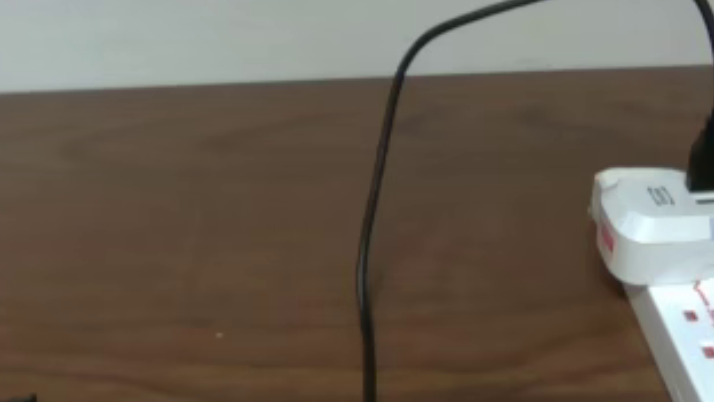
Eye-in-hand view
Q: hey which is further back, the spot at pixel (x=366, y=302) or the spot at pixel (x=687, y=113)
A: spot at pixel (x=687, y=113)
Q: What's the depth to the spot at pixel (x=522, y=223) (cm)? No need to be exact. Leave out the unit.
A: 43
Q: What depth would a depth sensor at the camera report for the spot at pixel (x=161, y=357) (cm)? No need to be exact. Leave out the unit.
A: 36
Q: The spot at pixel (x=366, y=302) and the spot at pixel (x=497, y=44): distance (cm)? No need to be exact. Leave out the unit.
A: 31
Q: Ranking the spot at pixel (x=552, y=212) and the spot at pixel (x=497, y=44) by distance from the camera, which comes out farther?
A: spot at pixel (x=497, y=44)
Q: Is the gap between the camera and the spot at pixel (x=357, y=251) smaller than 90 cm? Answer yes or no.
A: yes
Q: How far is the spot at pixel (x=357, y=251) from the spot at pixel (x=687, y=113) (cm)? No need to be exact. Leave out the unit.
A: 28
